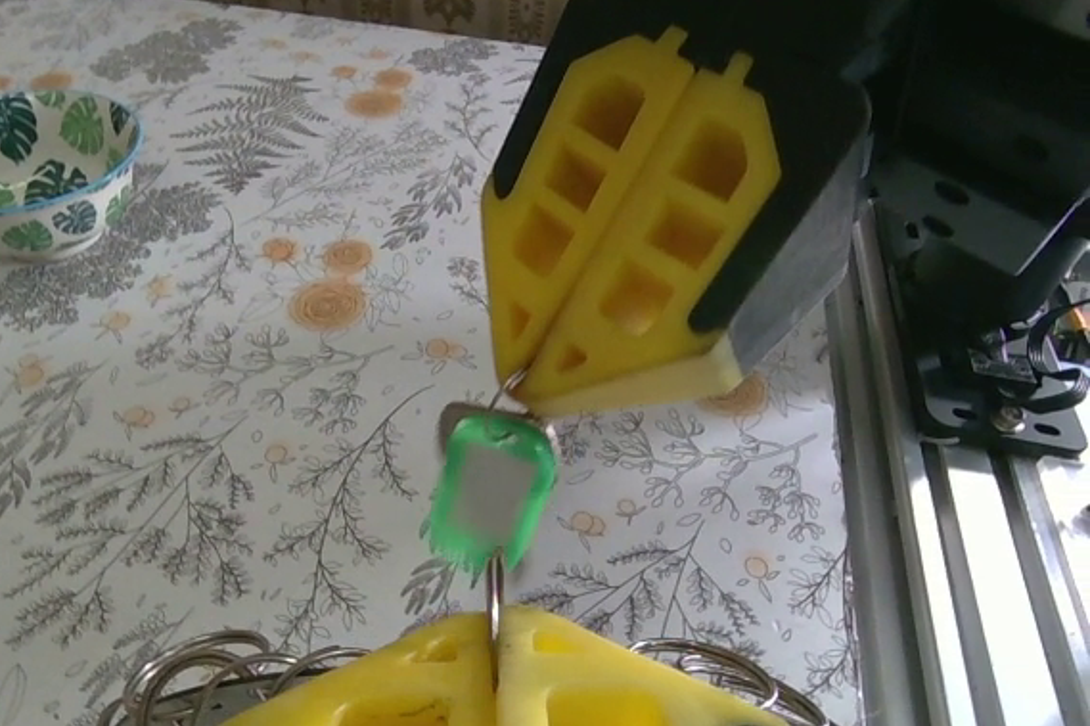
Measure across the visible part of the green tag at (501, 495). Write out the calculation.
Actual size ≈ 2.0 cm
Opposite edges: (441, 482), (544, 505)
Size in pixels = √((544 − 441)² + (505 − 482)²) = 106 px
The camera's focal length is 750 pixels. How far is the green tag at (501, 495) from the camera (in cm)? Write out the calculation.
Distance from the camera = focal length × actual size / size in pixels = 750 × 2.0 / 106 = 14.2 cm
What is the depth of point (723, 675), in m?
0.253
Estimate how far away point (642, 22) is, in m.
0.113
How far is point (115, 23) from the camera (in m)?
0.616
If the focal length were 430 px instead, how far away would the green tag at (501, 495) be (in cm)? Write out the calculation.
Distance from the camera = focal length × actual size / size in pixels = 430 × 2.0 / 106 = 8.1 cm
